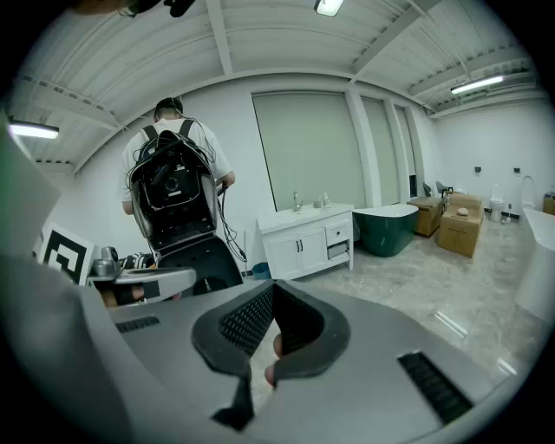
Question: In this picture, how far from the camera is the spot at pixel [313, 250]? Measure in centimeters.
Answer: 132.1

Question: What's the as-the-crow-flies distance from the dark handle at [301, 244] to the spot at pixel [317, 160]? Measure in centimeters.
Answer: 126.5

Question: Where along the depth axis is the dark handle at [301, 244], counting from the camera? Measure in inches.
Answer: 50.6

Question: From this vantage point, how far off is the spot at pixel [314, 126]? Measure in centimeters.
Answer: 169.1

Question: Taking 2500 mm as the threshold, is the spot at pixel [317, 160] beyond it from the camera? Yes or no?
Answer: No.

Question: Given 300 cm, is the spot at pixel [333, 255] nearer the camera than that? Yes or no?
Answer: Yes.

